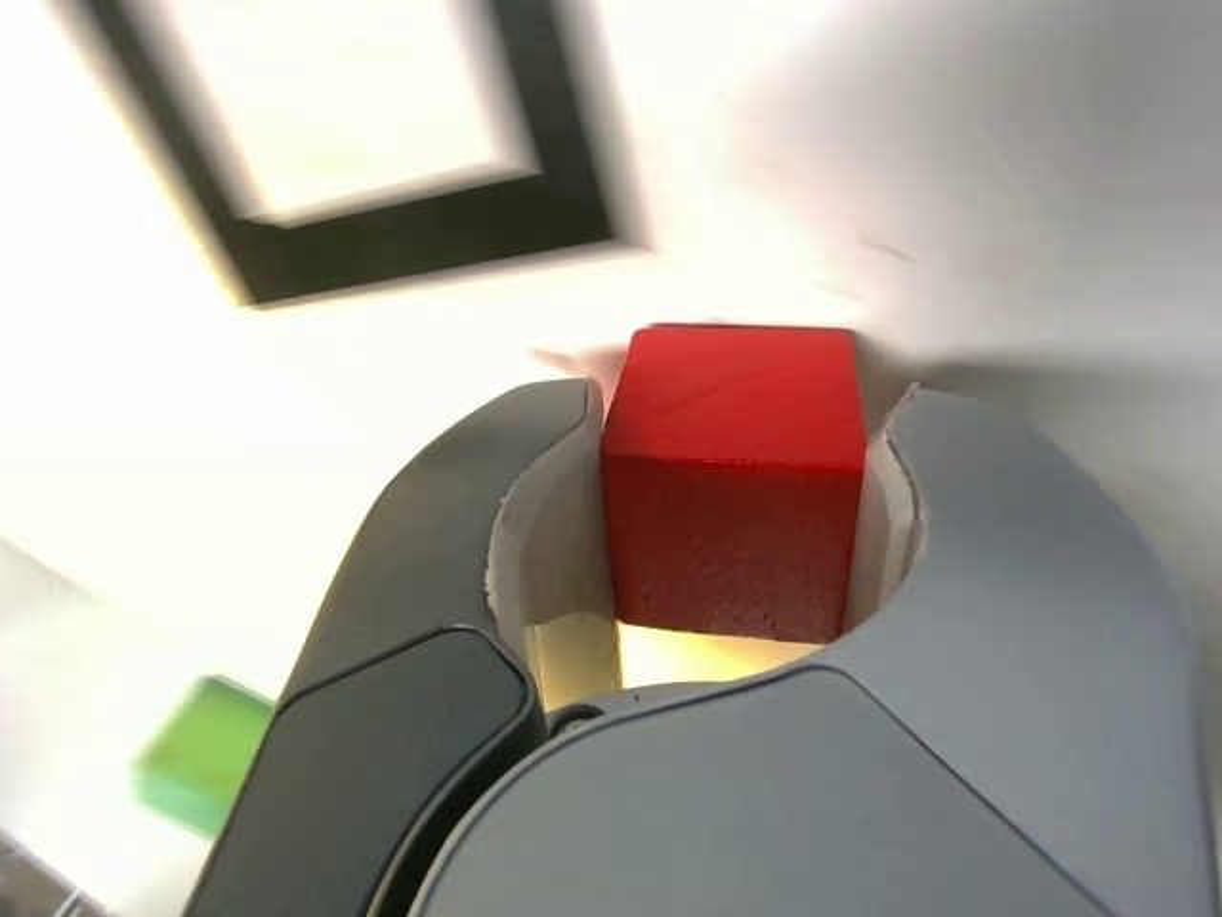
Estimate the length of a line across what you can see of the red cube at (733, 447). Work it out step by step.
True span ≈ 5.6 cm
Edge pixels: (719, 636), (743, 327)
Span in the image = sqrt((743 - 719)^2 + (636 - 327)^2) = 310 px
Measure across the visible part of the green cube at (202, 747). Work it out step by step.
True span ≈ 5.3 cm
Edge pixels: (169, 816), (235, 683)
Span in the image = sqrt((235 - 169)^2 + (816 - 683)^2) = 148 px
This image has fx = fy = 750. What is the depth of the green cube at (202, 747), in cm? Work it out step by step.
Distance from the camera = focal length * true span / span in the image = 750 * 5.3 / 148 = 26.9 cm
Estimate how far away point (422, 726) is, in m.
0.07
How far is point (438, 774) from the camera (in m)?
0.06
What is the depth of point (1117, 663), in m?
0.06
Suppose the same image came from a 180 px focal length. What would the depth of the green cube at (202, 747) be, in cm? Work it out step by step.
Distance from the camera = focal length * true span / span in the image = 180 * 5.3 / 148 = 6.4 cm
